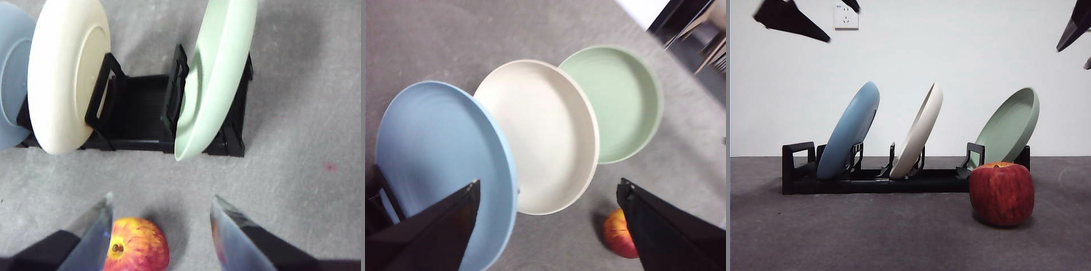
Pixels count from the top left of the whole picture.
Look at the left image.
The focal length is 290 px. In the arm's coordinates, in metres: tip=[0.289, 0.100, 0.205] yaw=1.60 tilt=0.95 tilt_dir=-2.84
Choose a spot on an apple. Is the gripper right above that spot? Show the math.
Apple: pixel (134, 253)
Where the gripper would land: (228, 264)
Offset right in the image ≈ -0.077 m
Offset up in the image ≈ 0.004 m
Image right, in the arm's axes = (cos(yaw), sin(yaw)) = (cos(1.60), sin(1.60)) = (-0.029, 1.000)
Image up, in the arm's axes = (-sin(yaw), cos(yaw)) = (-1.000, -0.029)
Move = offset right · image right + offset up · image up = -0.077 · (-0.029, 1.000) + 0.004 · (-1.000, -0.029) = (-0.002, -0.077) m
New position = tip + move = (0.289, 0.100) + (-0.002, -0.077) = (0.287, 0.023) m
Length of the move = √((-0.002)² + (-0.077)²) = 0.077 m
Lined up (within 0.02 m)? 0.077 ≥ 0.02, so no
